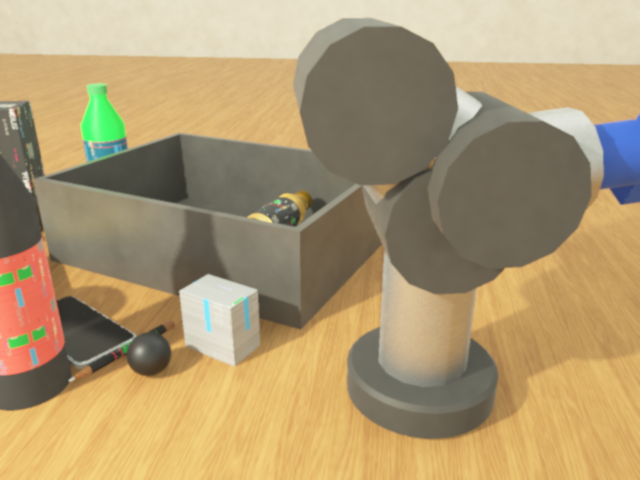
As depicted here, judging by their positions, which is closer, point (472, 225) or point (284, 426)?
point (472, 225)

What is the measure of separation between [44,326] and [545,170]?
43.5 cm

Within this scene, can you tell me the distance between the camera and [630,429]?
19.55 inches

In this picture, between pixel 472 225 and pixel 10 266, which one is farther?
pixel 10 266

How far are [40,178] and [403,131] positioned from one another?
1.862 ft

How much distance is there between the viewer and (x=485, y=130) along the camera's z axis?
1.197ft

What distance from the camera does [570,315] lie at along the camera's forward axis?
2.198 ft

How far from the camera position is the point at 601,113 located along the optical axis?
5.779ft

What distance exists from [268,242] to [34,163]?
483 millimetres

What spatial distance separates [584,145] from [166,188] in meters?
0.736

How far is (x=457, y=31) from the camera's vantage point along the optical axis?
2.955 m

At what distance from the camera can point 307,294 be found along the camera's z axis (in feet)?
2.097

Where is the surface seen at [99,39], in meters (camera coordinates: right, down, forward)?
(-1.249, -1.136, 3.217)

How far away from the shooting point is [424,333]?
18.63 inches

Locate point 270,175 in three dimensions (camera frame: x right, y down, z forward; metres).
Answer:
(-0.081, -0.106, 0.935)

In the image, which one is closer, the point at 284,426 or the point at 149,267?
the point at 284,426

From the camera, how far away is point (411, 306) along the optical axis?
1.535 ft

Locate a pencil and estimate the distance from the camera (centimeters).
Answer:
(118, 353), 58.5 centimeters
